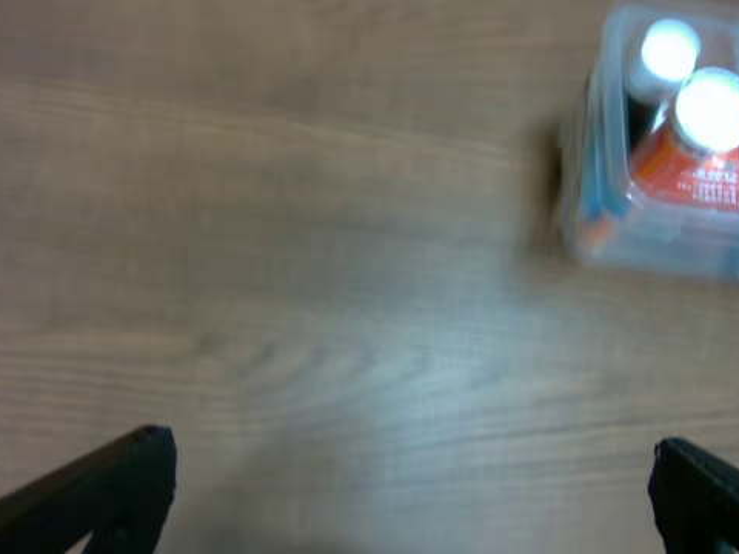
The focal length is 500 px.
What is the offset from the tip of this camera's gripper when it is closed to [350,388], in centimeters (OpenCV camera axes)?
(-1.8, 3.2, 20.4)

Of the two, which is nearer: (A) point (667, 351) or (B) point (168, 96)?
(A) point (667, 351)

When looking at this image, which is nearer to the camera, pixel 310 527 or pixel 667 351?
pixel 310 527

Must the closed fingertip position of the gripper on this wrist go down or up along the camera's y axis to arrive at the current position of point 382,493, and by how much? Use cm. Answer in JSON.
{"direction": "down", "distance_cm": 8.8}

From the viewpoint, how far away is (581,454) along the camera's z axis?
0.948ft

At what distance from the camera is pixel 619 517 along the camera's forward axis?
27.8 centimetres

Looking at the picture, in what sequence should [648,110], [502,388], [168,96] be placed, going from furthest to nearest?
[168,96] → [502,388] → [648,110]

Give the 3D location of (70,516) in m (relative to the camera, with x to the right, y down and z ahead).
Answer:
(-0.041, 0.033, 0.071)

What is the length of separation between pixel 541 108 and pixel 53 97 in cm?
34.5

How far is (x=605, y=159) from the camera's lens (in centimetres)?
26.4

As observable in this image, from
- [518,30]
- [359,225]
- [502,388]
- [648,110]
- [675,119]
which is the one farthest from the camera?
[518,30]

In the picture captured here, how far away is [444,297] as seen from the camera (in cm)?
31.9

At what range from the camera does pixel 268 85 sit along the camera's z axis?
1.202 ft

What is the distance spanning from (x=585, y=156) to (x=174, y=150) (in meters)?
0.266

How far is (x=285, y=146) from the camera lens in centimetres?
35.0

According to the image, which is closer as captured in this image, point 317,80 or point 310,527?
point 310,527

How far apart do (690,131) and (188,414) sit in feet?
0.963

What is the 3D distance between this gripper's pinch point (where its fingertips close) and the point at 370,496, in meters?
0.206

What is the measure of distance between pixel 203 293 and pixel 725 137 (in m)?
0.287

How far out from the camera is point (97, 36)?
0.375 m

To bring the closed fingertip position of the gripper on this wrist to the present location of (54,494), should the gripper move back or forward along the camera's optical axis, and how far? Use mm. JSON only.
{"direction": "back", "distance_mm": 26}

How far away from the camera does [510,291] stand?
1.053 ft

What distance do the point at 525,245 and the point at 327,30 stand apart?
223 millimetres

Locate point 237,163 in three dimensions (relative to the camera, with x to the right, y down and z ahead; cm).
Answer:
(-8.8, -7.6, 34.5)

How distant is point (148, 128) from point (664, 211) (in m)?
0.326

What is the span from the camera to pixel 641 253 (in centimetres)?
29.8

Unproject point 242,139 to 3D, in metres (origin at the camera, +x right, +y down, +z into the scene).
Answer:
(-0.086, -0.095, 0.351)
